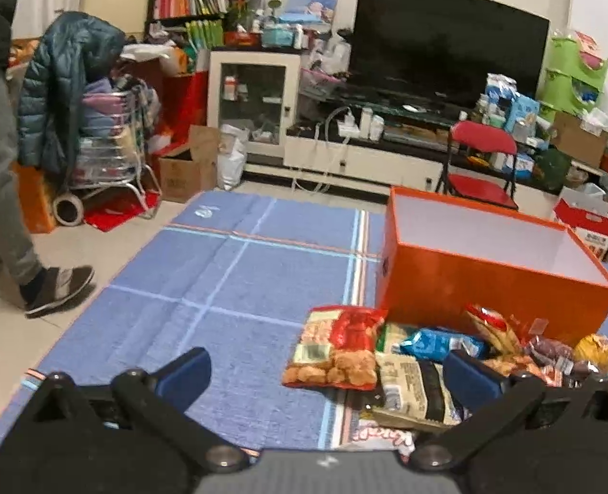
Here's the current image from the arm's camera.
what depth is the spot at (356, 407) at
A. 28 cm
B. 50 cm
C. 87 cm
A
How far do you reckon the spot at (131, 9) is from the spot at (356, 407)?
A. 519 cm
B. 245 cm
B
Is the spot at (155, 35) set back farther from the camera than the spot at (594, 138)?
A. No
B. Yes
B
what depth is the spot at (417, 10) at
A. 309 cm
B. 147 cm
B
